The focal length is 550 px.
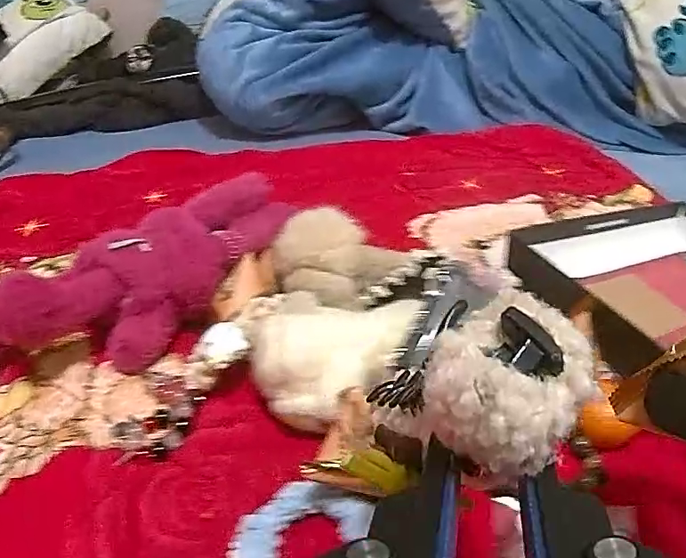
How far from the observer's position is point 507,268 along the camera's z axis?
38.4cm

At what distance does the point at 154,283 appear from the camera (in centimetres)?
31.9

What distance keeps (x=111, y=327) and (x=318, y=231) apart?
0.143m

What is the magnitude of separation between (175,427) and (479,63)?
2.330 ft

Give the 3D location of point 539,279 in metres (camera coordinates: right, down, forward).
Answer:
(0.132, 0.000, 0.349)

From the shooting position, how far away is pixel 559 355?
102 millimetres

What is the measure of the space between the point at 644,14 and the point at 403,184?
583 millimetres

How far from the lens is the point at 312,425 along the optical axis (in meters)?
0.258

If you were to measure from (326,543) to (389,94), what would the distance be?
26.76 inches

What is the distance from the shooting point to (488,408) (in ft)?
0.318

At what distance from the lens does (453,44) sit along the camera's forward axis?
0.786 m

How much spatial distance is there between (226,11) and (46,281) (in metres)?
0.628

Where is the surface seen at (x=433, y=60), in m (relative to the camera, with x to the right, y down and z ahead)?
(0.125, -0.335, 0.777)

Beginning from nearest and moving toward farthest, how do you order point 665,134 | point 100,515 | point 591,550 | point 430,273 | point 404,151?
point 591,550 → point 100,515 → point 430,273 → point 404,151 → point 665,134

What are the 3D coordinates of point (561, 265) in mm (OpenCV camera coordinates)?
(164, -11, 385)

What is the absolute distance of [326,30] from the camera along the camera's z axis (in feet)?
2.430

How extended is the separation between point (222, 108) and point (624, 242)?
1.842 ft

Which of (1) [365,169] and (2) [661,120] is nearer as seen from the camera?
(1) [365,169]

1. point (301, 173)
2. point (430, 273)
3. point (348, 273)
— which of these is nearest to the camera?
point (430, 273)

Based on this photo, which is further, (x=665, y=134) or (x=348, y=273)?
(x=665, y=134)

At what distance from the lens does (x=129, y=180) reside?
54.5 centimetres

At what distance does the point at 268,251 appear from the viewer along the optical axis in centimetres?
34.6
